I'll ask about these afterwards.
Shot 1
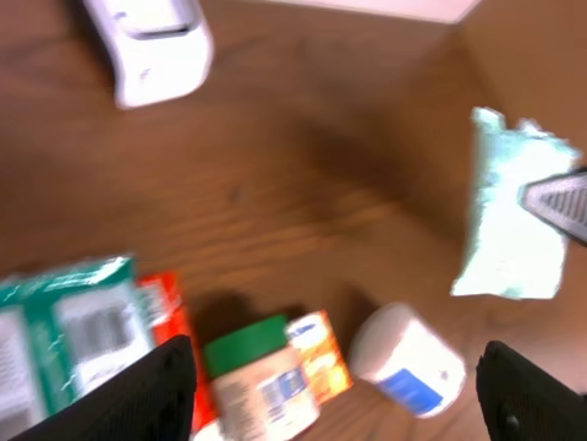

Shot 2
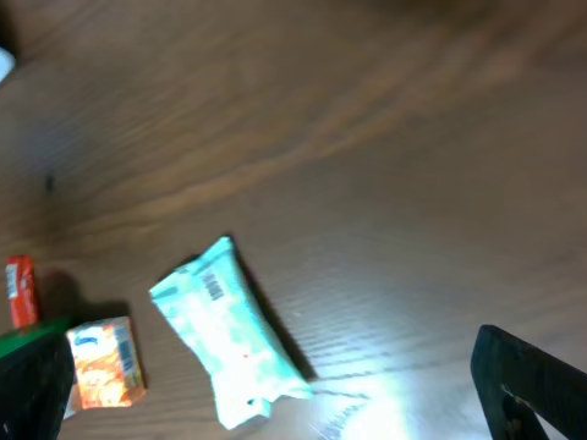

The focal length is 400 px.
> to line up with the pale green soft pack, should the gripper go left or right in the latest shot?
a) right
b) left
b)
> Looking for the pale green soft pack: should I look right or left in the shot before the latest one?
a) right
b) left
a)
